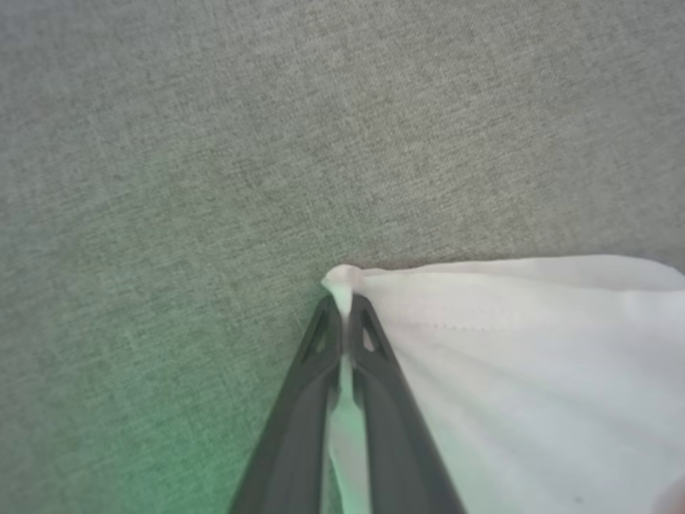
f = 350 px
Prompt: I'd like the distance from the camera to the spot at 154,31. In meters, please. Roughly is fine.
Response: Somewhere near 0.10 meters.

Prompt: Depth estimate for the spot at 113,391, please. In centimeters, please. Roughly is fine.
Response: About 10 centimeters.

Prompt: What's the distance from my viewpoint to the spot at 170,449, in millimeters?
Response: 104 millimeters, roughly.

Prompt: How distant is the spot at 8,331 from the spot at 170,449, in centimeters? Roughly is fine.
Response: About 6 centimeters.

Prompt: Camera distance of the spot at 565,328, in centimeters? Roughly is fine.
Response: 10 centimeters, roughly.

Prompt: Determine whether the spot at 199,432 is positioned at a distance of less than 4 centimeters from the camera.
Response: No

